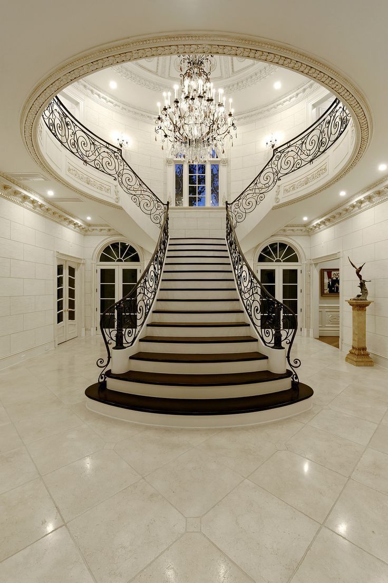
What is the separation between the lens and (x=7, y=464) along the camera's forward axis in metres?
1.96

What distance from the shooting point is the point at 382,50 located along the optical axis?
81.5 inches

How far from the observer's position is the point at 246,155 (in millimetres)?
8281

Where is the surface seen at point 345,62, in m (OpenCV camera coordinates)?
(1.36, -2.05, 2.19)

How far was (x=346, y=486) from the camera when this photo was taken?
1.73 metres

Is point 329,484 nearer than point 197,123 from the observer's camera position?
Yes

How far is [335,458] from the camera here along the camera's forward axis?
2.02 meters

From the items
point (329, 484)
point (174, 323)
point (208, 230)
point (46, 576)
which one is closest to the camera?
point (46, 576)

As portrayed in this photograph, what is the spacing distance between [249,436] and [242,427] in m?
0.15

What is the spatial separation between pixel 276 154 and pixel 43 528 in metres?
7.22

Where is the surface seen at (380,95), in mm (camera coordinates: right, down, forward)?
(1951, -2045, 2547)

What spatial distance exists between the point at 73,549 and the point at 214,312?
3080 millimetres

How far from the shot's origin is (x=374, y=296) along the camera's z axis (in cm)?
498

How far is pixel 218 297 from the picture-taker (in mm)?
4656

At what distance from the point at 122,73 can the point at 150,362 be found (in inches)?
327

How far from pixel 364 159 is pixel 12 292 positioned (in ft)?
21.8

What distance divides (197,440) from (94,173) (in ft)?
17.7

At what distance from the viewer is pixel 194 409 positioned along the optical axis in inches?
98.0

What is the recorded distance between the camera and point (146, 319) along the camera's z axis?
149 inches

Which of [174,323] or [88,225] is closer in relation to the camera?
[174,323]

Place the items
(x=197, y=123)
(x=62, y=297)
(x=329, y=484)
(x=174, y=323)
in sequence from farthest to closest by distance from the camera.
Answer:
(x=62, y=297) > (x=197, y=123) > (x=174, y=323) > (x=329, y=484)

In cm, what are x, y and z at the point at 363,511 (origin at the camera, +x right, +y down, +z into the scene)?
(106, 138, 153)

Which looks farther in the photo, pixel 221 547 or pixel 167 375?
pixel 167 375
